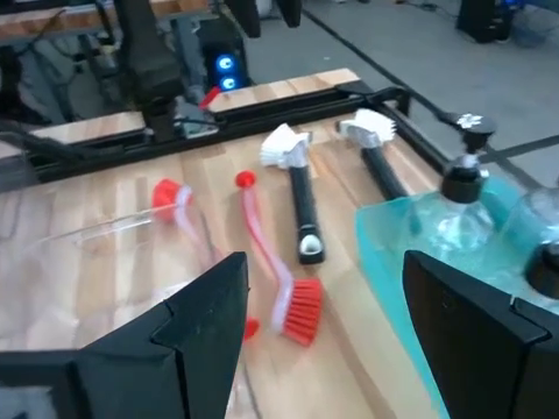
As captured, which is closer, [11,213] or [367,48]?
[11,213]

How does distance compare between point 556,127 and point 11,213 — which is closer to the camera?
point 11,213

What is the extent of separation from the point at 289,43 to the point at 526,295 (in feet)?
11.271

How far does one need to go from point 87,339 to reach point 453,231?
36.2 cm

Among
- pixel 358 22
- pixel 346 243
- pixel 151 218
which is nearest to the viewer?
pixel 346 243

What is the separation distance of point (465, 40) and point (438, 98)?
1103 millimetres

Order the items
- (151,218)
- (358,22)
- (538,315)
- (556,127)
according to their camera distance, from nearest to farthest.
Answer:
(538,315) < (151,218) < (556,127) < (358,22)

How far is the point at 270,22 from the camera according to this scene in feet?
12.307

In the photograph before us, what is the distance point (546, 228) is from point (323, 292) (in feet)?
0.712

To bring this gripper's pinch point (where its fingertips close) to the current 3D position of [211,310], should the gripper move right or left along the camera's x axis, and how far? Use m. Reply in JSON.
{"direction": "left", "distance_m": 0.029}

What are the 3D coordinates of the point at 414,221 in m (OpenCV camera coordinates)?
(0.118, 0.011, 0.326)

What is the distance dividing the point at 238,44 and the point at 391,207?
1944mm

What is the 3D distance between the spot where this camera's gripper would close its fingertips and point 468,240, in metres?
0.226

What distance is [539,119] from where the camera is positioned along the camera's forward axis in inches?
82.53

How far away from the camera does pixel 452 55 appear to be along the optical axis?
2835 mm

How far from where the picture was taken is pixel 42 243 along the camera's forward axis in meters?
0.495

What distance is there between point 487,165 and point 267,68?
181.7 centimetres

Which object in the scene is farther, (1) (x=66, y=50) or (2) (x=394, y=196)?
(1) (x=66, y=50)

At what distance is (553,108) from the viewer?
2165mm

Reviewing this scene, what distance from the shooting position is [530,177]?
68.20 inches

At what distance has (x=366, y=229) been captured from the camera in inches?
14.87

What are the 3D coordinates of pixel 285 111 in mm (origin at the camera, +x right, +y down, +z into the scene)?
(13, -176, 677)

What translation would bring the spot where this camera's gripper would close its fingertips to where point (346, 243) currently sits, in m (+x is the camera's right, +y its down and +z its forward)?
(0.065, 0.024, 0.344)

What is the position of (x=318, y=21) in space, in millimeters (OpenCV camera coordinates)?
(388, -1844, 3666)

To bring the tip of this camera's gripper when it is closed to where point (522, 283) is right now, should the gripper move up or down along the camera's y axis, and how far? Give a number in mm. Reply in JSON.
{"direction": "down", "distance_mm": 29}

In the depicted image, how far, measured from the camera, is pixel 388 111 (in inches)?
25.36

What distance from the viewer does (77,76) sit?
2.840m
